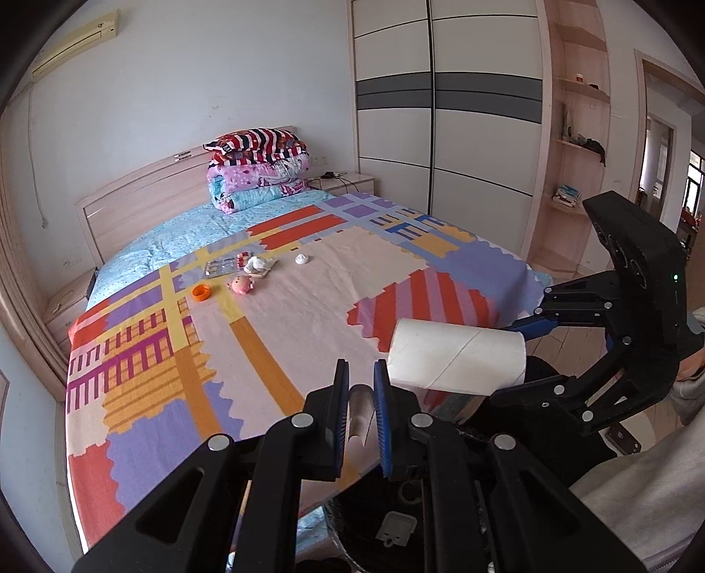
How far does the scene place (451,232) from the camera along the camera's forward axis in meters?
0.524

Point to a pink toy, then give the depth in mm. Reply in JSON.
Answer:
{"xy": [241, 284], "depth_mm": 367}

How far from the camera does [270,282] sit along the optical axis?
40.0cm

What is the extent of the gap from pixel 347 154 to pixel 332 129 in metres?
0.308

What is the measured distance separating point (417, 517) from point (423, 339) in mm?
375

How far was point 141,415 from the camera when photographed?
214mm

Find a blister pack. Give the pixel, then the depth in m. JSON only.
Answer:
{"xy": [223, 267], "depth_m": 0.438}

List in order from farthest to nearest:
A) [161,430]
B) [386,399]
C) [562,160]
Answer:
[562,160] → [161,430] → [386,399]

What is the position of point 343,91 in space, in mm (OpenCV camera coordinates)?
(-154, -1905, 1911)

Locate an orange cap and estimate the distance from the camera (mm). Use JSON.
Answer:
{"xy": [202, 292], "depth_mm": 380}

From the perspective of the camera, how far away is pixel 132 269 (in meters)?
1.045

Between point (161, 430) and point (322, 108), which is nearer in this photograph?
point (161, 430)

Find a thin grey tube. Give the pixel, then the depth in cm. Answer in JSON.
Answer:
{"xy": [359, 417], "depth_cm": 11.7}

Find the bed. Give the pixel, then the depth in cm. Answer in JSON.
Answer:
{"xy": [309, 309], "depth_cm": 35.4}

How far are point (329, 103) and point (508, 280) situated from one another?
7.688 ft

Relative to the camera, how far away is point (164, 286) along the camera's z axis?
0.404 meters

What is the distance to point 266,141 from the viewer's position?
1.442m

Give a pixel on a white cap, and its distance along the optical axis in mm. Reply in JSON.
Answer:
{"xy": [301, 259], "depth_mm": 435}

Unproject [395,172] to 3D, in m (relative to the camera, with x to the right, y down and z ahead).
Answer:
(0.309, -1.120, 2.153)

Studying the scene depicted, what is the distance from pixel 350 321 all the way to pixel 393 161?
2.179m

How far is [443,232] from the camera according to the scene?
1.701ft

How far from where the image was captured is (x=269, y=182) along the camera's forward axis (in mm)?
1549

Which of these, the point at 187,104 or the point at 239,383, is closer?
the point at 239,383
